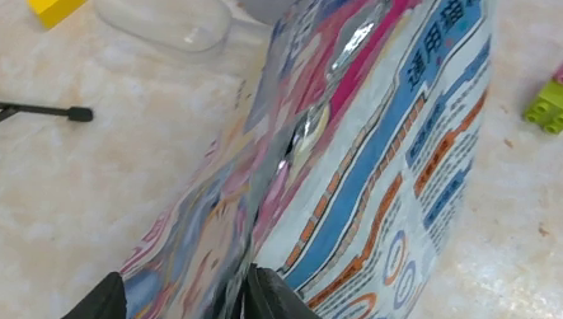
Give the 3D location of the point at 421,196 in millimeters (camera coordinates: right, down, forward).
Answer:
(59, 16, 249)

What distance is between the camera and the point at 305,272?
176 mm

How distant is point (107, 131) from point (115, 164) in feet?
0.109

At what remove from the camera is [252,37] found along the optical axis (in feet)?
1.672

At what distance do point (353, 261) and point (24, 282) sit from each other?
32.1 centimetres

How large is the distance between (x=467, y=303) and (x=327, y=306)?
252 mm

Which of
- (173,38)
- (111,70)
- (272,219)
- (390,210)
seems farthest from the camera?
(111,70)

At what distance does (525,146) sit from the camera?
473mm

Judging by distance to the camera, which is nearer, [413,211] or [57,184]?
[413,211]

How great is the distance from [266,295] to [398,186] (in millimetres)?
115

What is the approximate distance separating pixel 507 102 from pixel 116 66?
1.100ft

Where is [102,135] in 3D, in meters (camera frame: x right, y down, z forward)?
(-0.157, -0.022, 0.468)

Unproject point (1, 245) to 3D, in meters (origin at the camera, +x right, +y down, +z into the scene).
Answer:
(-0.233, 0.071, 0.425)

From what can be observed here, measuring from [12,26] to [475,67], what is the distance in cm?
44.5

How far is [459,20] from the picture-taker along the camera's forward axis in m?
0.214

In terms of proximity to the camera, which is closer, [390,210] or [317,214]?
[317,214]

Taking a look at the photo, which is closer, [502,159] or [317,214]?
[317,214]

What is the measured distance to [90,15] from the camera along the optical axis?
1.698ft

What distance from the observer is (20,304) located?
0.406 metres

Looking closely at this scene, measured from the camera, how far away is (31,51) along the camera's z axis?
0.501 m

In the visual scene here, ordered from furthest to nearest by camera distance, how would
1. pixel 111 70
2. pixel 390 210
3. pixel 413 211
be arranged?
pixel 111 70 → pixel 413 211 → pixel 390 210

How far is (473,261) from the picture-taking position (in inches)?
17.12

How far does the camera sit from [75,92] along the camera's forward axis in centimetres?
48.4
